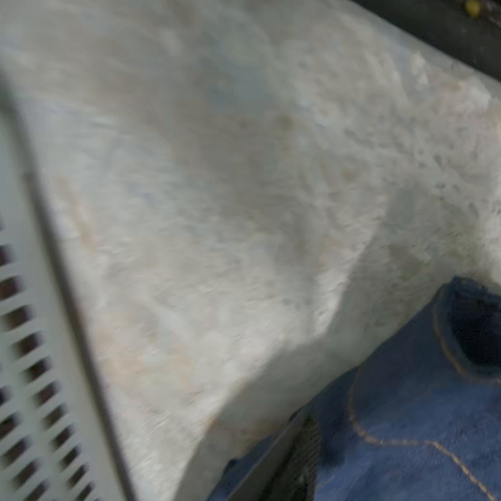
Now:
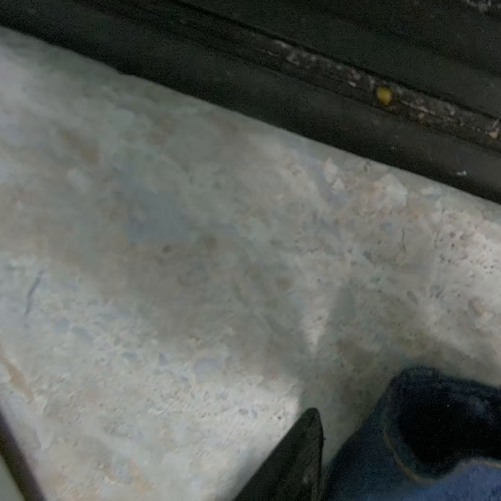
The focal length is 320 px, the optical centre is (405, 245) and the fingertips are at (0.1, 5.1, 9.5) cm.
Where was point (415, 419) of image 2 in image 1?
[460, 323]
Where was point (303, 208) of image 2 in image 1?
[382, 100]
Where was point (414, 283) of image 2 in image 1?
[479, 195]
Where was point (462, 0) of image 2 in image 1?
out of view
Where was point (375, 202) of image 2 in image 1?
[456, 103]
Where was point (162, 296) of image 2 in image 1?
[231, 172]
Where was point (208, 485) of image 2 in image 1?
[242, 369]
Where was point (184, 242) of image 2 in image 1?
[260, 120]
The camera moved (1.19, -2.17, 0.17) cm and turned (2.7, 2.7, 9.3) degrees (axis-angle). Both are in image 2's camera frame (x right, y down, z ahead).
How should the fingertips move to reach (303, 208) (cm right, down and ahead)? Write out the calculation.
Match in image 1: (382, 100)
Lens distortion: small
Without the rotation = (382, 100) rotated by (-2.7, -2.7, -9.3) degrees = (346, 124)
Disparity in y = 124 − 208 = -84 px
Pixels from centre = 124 − 245 = -121 px
Depth = (focal length × move down − pixels from centre × move ahead) ÷ disparity = (320 × (-2.17) − (-121) × 0.17) ÷ (-84) = (-694.4 − (-20.57)) ÷ (-84) = -673.83 ÷ (-84) = 8.0 cm
Right of the camera = (x − centre x) × depth ÷ focal length = (303 − 405) × 8.0 ÷ 320 = -2.5 cm
Down from the camera = (y − centre y) × depth ÷ focal length = (208 − 245) × 8.0 ÷ 320 = -0.9 cm
Offset = (right, down, depth) − fingertips = (-2.5, -0.9, 8.0) − (0.1, 5.1, 9.5) = (-2.6, -6.0, -1.5) cm
Between the fingers? no
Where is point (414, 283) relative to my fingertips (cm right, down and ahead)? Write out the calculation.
Match in image 1: (479, 195)
Lens distortion: small
Without the rotation = (479, 195) rotated by (-2.7, -2.7, -9.3) degrees = (455, 201)
Disparity in y = 201 − 283 = -82 px
Pixels from centre = 201 − 245 = -44 px
Depth = (focal length × move down − pixels from centre × move ahead) ÷ disparity = (320 × (-2.17) − (-44) × 0.17) ÷ (-82) = (-694.4 − (-7.48)) ÷ (-82) = -686.92 ÷ (-82) = 8.4 cm
Right of the camera = (x − centre x) × depth ÷ focal length = (414 − 405) × 8.4 ÷ 320 = 0.2 cm
Down from the camera = (y − centre y) × depth ÷ focal length = (283 − 245) × 8.4 ÷ 320 = 1.0 cm
Offset = (right, down, depth) − fingertips = (0.2, 1.0, 8.4) − (0.1, 5.1, 9.5) = (0.1, -4.1, -1.1) cm
Between the fingers? no
